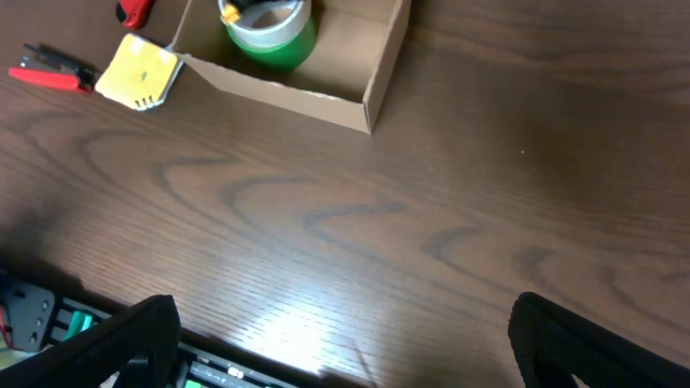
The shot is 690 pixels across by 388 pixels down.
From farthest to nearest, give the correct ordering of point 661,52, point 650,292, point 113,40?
point 113,40, point 661,52, point 650,292

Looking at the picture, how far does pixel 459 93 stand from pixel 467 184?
0.331ft

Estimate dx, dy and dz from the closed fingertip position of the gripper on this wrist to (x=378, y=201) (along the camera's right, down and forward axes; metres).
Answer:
(0.040, -0.026, 0.284)

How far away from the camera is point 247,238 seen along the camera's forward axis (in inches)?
15.48

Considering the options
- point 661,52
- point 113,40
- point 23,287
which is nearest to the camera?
point 661,52

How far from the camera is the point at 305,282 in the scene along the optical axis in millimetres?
379

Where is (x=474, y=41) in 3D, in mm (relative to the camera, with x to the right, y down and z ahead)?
(147, -167, 384)

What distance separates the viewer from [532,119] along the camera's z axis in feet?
1.206

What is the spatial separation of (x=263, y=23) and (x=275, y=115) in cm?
9.8

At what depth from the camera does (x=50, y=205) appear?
0.430 meters

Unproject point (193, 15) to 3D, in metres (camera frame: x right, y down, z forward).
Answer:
(-0.140, -0.166, 0.327)

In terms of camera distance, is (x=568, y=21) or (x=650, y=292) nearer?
(x=650, y=292)

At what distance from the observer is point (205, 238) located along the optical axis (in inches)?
15.72

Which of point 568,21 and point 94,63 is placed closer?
point 568,21

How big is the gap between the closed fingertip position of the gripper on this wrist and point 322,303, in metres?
0.293

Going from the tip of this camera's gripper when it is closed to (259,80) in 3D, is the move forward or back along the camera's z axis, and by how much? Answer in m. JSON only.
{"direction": "forward", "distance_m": 0.214}

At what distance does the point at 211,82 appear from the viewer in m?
0.387

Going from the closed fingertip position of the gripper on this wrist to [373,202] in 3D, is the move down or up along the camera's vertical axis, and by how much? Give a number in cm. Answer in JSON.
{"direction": "up", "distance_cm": 2.4}

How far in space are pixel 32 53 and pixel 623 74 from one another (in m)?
0.709

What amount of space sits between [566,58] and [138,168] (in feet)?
1.642

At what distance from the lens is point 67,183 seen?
43.0 centimetres

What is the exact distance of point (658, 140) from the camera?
349mm

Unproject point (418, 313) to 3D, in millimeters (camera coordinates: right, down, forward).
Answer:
(80, 125, 361)

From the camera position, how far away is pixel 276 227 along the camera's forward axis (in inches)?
15.36

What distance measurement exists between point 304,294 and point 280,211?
0.094 m

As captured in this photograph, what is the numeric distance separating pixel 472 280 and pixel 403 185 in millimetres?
120
